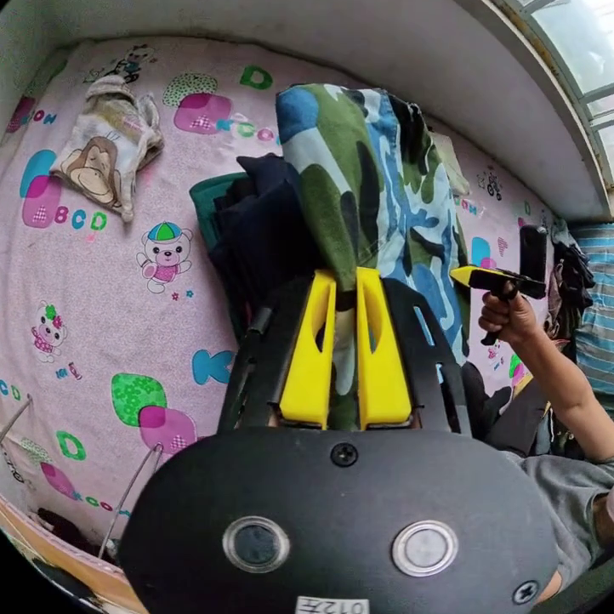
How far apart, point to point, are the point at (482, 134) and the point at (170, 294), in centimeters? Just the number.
124.8
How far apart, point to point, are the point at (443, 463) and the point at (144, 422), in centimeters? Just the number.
62.7
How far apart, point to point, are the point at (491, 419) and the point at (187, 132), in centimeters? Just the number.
138.1
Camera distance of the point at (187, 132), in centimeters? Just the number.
44.5
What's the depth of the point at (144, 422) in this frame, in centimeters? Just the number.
45.9
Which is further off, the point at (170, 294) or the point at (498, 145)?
point at (498, 145)
